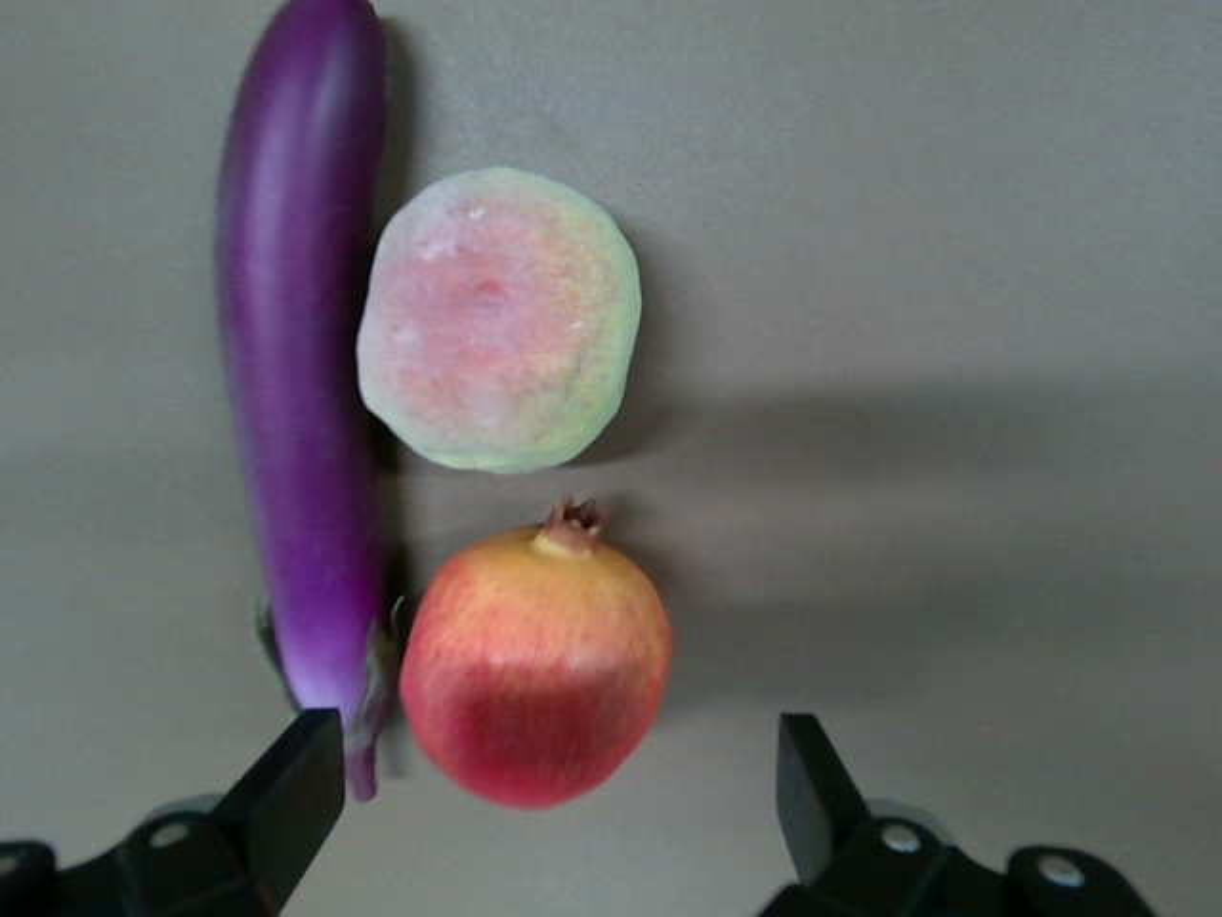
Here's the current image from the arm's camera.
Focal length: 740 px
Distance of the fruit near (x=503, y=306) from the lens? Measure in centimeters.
Roughly 17.0 centimeters.
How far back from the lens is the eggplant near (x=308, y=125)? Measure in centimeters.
About 18.9 centimeters.
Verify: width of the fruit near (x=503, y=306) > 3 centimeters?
yes
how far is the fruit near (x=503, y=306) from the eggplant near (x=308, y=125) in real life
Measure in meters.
Roughly 0.076 meters.
